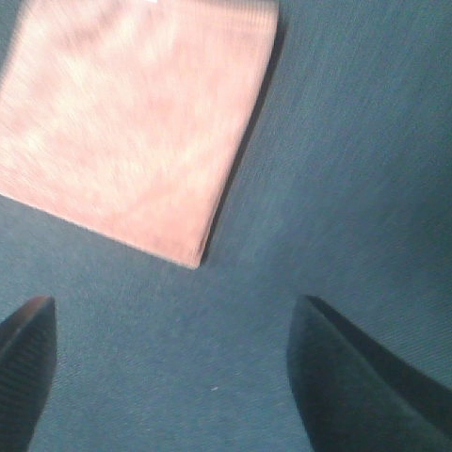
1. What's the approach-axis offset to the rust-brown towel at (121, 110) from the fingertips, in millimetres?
215
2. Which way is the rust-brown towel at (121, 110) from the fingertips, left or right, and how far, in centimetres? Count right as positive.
-3.0
